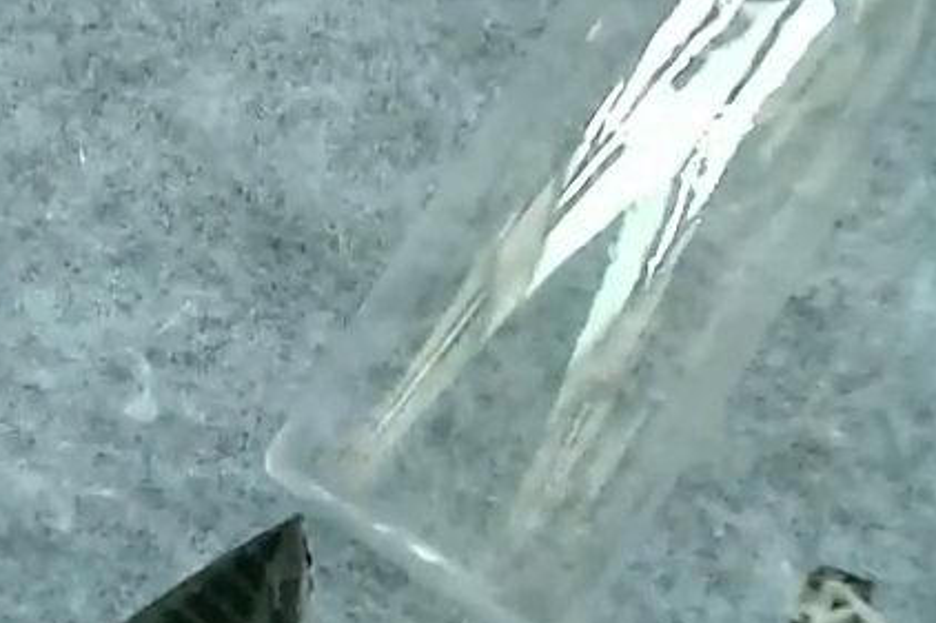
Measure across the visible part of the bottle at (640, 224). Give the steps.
Real size ≈ 4.9 cm
Edge pixels: (481, 122), (776, 311)
Size in pixels = sqrt((776 - 481)^2 + (311 - 122)^2) = 350 px
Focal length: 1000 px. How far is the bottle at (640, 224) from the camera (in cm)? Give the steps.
Distance from the camera = focal length * real size / size in pixels = 1000 * 4.9 / 350 = 14.0 cm
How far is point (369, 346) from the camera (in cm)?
14.1
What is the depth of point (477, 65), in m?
0.14
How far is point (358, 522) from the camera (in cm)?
13.8
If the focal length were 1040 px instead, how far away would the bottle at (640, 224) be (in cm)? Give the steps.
Distance from the camera = focal length * real size / size in pixels = 1040 * 4.9 / 350 = 14.6 cm
